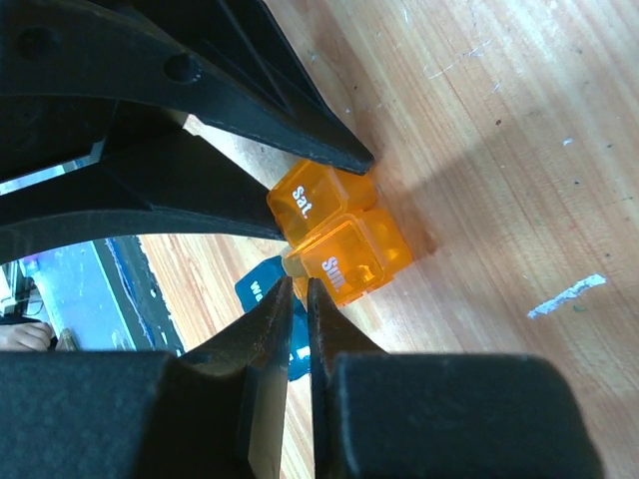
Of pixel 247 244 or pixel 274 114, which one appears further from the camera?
pixel 247 244

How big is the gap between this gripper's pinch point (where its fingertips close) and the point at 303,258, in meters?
0.014

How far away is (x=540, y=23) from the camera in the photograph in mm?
109

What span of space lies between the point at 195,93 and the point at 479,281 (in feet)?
0.370

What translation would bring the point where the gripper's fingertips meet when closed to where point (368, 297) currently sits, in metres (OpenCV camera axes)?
(0.030, 0.008, 0.028)

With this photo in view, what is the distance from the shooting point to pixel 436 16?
0.418ft

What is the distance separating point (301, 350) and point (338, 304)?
44 mm

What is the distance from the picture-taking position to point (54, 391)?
32 mm

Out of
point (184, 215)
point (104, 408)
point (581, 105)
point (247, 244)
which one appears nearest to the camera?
point (104, 408)

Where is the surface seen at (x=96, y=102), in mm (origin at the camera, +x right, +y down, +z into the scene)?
(-70, -43, 122)

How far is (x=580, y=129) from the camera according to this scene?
0.354 feet

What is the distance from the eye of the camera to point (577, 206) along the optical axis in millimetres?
113

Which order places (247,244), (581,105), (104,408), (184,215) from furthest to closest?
(247,244), (184,215), (581,105), (104,408)

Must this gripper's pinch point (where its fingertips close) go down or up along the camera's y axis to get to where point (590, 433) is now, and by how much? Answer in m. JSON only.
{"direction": "down", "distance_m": 0.044}

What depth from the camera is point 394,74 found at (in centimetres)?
14.3

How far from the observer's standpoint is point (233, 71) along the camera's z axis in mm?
133

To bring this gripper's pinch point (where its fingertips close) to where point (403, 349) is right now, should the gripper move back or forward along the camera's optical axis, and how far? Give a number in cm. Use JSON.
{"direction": "forward", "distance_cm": 2.1}

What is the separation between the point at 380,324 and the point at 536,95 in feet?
0.357

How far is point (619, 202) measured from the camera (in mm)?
106

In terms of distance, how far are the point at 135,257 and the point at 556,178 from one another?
351 millimetres

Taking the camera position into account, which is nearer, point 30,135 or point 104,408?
point 104,408

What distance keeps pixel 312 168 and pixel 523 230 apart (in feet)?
0.253

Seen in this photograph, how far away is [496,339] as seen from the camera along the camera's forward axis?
0.458ft

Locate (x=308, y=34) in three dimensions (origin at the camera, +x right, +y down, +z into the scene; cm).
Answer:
(-0.4, -8.7, 16.6)

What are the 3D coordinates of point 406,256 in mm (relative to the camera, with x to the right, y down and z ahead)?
(35, 8, 150)

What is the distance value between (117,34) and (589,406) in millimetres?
171

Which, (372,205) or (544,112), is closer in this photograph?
(544,112)
